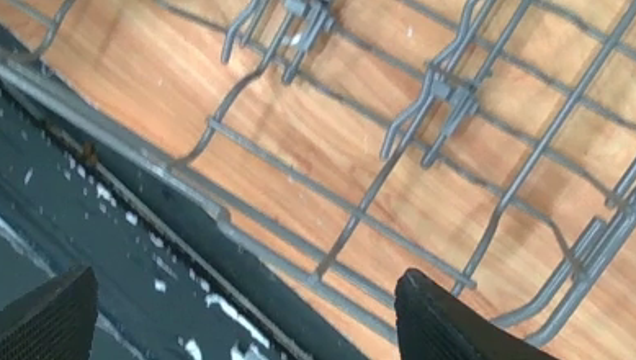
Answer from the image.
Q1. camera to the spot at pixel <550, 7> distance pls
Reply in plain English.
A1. Relative to the camera, the spot at pixel <550, 7> sits at a depth of 0.340 m.

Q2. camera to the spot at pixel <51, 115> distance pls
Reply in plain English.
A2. Relative to the camera, the spot at pixel <51, 115> sits at a depth of 0.414 m.

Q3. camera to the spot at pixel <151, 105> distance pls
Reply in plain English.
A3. Relative to the camera, the spot at pixel <151, 105> sits at a depth of 0.394 m.

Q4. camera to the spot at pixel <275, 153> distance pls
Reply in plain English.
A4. Relative to the camera, the spot at pixel <275, 153> sits at a depth of 0.384 m.

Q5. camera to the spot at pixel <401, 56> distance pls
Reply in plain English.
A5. Relative to the camera, the spot at pixel <401, 56> sits at a depth of 0.363 m.

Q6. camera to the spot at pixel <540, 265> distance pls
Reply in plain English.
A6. Relative to the camera, the spot at pixel <540, 265> sits at a depth of 0.365 m.

